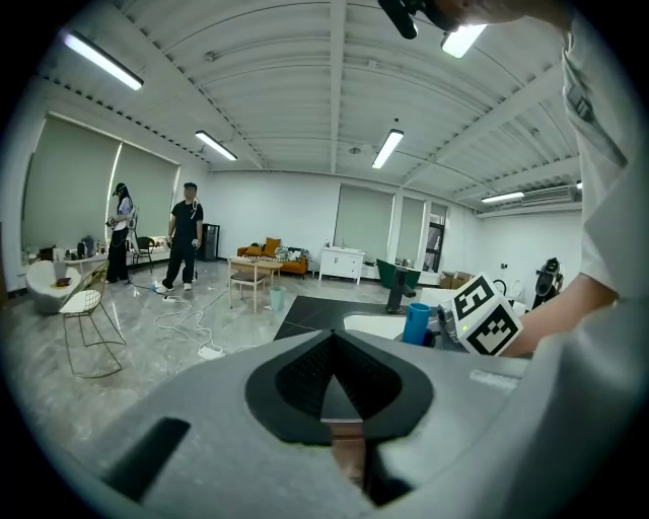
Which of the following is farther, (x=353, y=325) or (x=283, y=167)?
(x=283, y=167)

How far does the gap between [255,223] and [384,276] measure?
3659 millimetres

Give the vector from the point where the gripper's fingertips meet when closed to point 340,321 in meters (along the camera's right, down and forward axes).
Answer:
(0.031, 0.164, 0.376)

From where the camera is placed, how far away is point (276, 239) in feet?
12.686

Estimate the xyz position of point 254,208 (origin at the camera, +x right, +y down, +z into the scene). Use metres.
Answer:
(-2.019, -1.324, 3.815)

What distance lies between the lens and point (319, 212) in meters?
3.902

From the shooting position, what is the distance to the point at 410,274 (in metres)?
3.436

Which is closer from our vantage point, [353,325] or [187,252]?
[353,325]

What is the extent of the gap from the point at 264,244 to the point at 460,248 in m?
5.943

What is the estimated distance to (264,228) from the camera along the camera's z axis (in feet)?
12.764

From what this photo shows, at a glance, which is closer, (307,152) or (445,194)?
(307,152)

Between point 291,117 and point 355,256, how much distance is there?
9.878 ft

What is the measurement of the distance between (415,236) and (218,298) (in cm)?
480.5

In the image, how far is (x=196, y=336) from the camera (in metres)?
1.079

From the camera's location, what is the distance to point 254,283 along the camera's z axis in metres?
1.692

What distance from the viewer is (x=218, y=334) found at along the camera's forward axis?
1.214 metres

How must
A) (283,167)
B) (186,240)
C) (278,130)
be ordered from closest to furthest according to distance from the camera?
(186,240) < (278,130) < (283,167)

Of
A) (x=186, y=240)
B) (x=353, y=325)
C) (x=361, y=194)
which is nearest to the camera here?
(x=353, y=325)

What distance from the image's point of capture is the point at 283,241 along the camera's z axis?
155.49 inches

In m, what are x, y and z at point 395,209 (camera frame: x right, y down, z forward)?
(1.878, -1.328, 3.958)

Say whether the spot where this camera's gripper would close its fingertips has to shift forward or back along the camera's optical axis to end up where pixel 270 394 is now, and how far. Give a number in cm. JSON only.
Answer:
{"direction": "back", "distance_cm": 6.6}

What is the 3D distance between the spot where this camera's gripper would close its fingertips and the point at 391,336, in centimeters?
43.3

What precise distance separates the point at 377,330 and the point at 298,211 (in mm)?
3830

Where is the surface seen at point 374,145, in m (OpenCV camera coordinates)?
(0.863, -2.088, 2.425)

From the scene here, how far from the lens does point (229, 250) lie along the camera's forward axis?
390.6 cm

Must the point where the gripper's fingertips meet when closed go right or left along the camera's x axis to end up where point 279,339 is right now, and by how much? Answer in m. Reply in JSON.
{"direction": "left", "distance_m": 0.131}

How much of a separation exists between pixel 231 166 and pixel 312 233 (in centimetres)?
303.2
